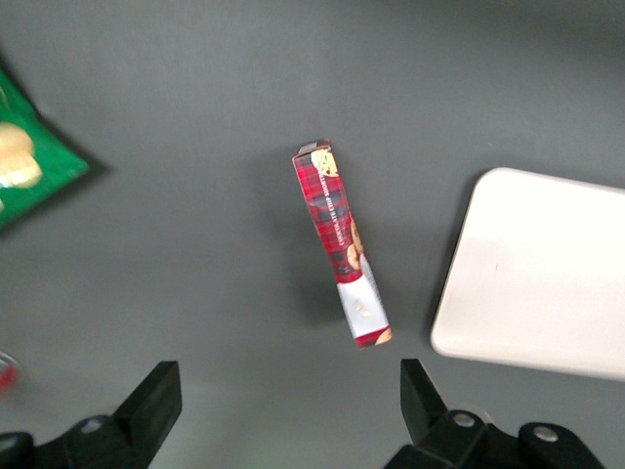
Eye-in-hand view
Q: how far the spot at (39, 75) from the spot at (262, 270)
[centimetres]
A: 33.4 cm
Q: I need the actual distance from the spot at (454, 106) to the spot at (119, 410), not the on-screen one. [centimetres]
A: 46.8 cm
Q: Give the depth of the spot at (327, 379) relative to the camera. [centimetres]
A: 55.1 cm
Q: Let me know the depth of the spot at (119, 410). [centimetres]
A: 11.4 cm
Q: Tell me how much more distant the spot at (432, 336) is than the spot at (39, 75). [centimetres]
A: 11.3 cm
